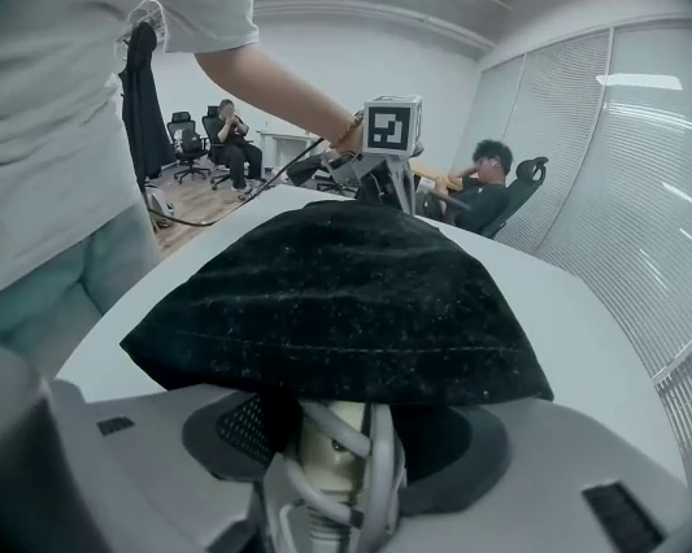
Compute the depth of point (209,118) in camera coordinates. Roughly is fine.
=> I'd estimate 169 cm.
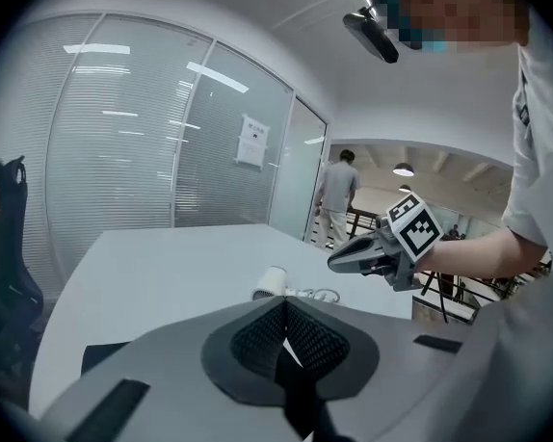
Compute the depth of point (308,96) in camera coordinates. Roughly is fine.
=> I'd estimate 158 cm.
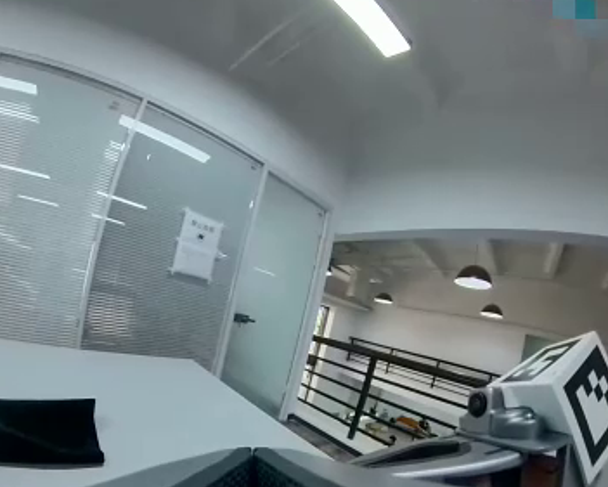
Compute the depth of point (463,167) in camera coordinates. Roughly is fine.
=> I'd estimate 220 cm.
